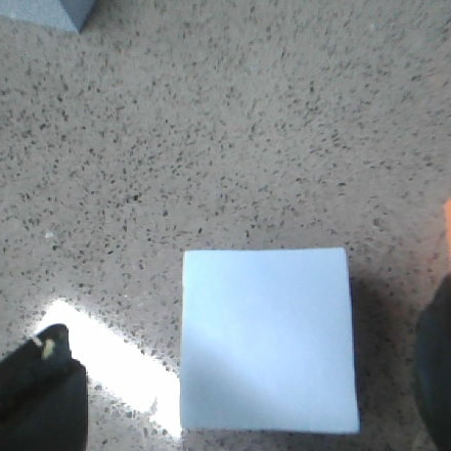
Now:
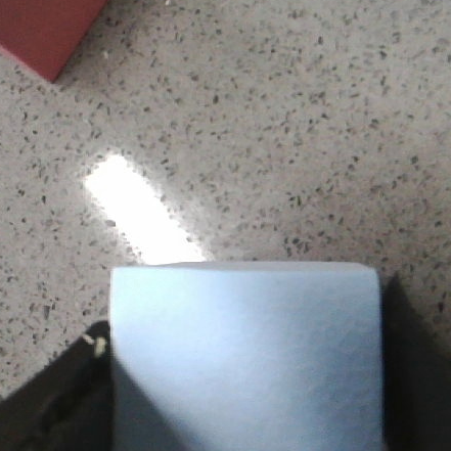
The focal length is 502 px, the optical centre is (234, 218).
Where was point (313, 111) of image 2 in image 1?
[25, 142]
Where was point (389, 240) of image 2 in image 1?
[86, 200]
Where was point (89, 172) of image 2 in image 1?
out of view
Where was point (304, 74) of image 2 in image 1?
[16, 123]
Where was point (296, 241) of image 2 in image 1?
[30, 220]
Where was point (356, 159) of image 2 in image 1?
[57, 160]
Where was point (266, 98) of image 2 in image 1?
out of view
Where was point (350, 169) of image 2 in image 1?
[54, 167]
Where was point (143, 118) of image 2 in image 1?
out of view
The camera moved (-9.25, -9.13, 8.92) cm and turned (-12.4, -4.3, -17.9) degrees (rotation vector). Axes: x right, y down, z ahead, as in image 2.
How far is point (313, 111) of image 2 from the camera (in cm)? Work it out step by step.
In image 1: (25, 142)
Lens distortion: small
Corrected for the turn = (25, 142) rotated by (12.4, 4.3, 17.9) degrees = (106, -29)
Disparity in x = 106 - 313 = -207 px
Pixels from centre = 106 - 234 = -128 px
Depth = (focal length * move right - pixels from centre * move ahead) / disparity = (502 * (-9.25) - (-128) * 8.92) / (-207) = (-4643.5 - (-1141.76)) / (-207) = -3501.74 / (-207) = 16.9 cm
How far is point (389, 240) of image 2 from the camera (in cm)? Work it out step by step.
In image 1: (86, 200)
Lens distortion: small
Corrected for the turn = (86, 200) rotated by (12.4, 4.3, 17.9) degrees = (151, 51)
Disparity in x = 151 - 389 = -238 px
Pixels from centre = 151 - 234 = -83 px
Depth = (focal length * move right - pixels from centre * move ahead) / disparity = (502 * (-9.25) - (-83) * 8.92) / (-238) = (-4643.5 - (-740.36)) / (-238) = -3903.14 / (-238) = 16.4 cm
